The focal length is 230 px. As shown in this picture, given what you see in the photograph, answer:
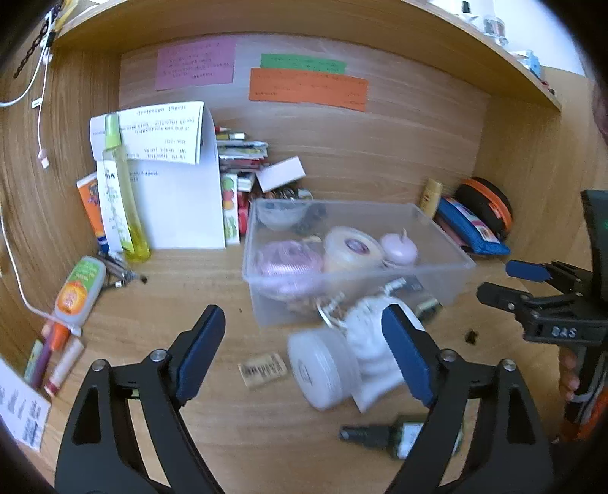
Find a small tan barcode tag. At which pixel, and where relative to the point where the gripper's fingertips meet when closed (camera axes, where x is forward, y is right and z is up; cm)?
(263,369), offset (5.0, -3.5, -7.3)

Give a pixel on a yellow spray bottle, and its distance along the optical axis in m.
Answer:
[120, 190], 0.225 m

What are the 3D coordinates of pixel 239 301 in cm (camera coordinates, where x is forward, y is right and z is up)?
(25.8, -7.4, -6.5)

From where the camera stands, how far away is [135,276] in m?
0.259

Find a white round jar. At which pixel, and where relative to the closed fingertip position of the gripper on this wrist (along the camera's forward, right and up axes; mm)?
(323, 367), offset (7, 13, -45)

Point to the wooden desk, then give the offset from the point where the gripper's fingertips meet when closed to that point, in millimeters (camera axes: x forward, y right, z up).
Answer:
(213, 289), offset (138, -111, -19)

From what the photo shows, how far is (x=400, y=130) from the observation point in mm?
394

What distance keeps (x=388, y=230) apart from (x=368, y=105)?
0.767 ft

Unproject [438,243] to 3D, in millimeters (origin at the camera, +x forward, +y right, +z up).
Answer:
(287, 187, 4)

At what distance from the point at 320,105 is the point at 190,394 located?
0.424 m

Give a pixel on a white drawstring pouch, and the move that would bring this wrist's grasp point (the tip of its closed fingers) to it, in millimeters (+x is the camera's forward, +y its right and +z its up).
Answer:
(374, 342), offset (23, 52, -35)

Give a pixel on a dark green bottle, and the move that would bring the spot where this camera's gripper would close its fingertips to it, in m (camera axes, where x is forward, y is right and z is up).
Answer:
(388,435), offset (-0.003, 0.066, -0.113)

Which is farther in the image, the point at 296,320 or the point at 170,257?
the point at 170,257

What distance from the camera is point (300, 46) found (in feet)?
0.944

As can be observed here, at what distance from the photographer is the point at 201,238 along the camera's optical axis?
1.080 ft

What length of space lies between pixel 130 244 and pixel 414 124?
54.3 centimetres

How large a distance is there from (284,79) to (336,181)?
217 millimetres

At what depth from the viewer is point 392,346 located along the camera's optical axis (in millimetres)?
95

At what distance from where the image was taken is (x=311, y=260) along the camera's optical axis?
242 mm

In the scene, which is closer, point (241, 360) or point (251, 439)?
point (251, 439)

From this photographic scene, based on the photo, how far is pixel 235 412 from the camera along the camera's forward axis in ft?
0.495

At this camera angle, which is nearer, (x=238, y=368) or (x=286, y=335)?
(x=238, y=368)

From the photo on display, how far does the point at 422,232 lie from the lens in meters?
0.325
